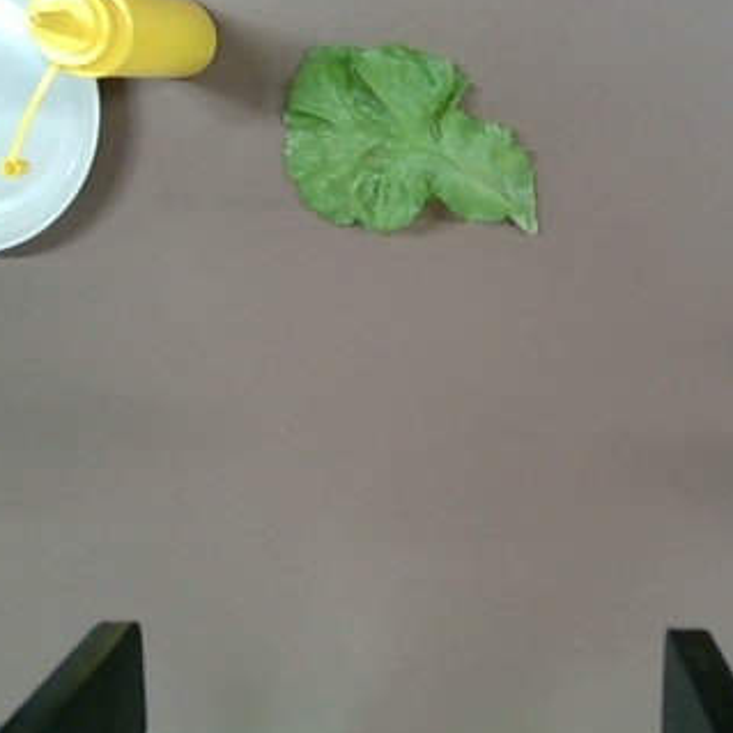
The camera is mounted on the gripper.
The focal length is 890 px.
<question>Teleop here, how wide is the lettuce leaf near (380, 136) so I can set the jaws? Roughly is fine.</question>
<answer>140 mm</answer>
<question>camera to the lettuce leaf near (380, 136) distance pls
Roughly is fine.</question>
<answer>545 mm</answer>
